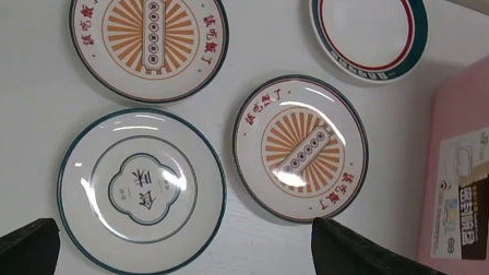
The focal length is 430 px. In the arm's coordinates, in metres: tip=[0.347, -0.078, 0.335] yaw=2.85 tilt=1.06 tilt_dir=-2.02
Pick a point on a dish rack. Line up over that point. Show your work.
Dish rack: at (482, 218)
Where the gripper would land: (114, 241)
Offset right in the image ~ 0.377 m
Offset up in the image ~ 0.020 m
Image right, in the arm's axes = (cos(yaw), sin(yaw)) = (cos(2.85), sin(2.85)) = (-0.958, 0.287)
Image up, in the arm's axes = (-sin(yaw), cos(yaw)) = (-0.287, -0.958)
Move = offset right * image right + offset up * image up = 0.377 * (-0.958, 0.287) + 0.020 * (-0.287, -0.958) = (-0.367, 0.089) m
Target = tip + move = (0.347, -0.078) + (-0.367, 0.089) = (-0.020, 0.011) m
Distance to move = sqrt((-0.367)**2 + 0.089**2) = 0.378 m
Lined up to begin with (within 0.02 m)? 0.378 >= 0.02, so no
